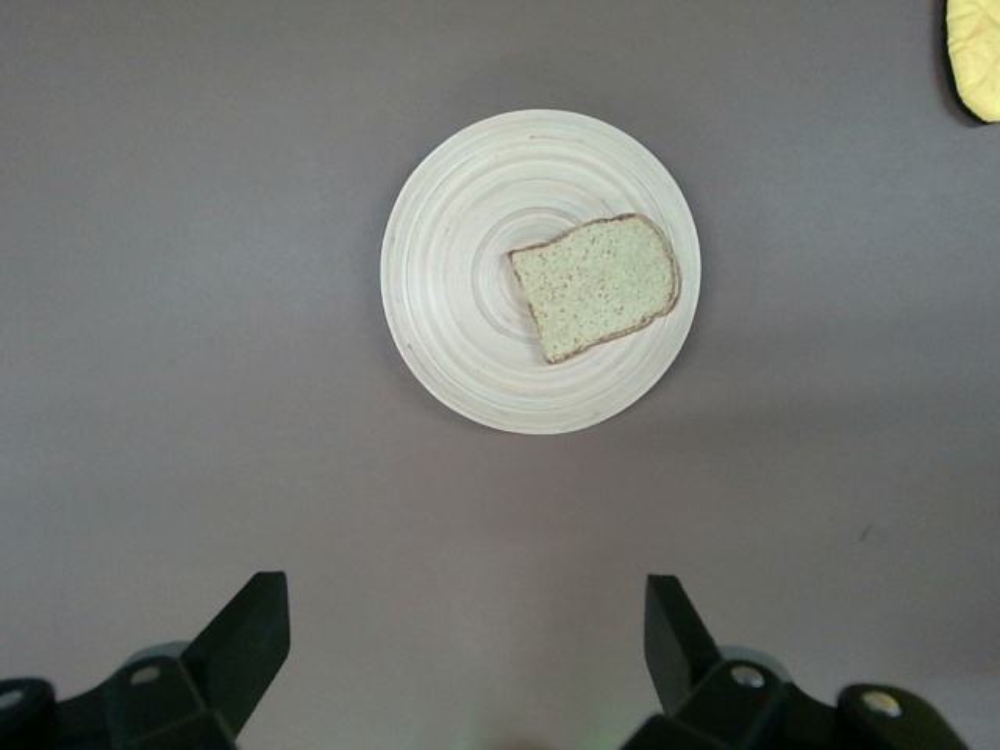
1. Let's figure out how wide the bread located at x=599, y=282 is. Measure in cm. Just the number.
14.5
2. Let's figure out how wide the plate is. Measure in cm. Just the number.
29.8
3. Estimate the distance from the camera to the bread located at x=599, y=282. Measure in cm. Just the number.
57.2
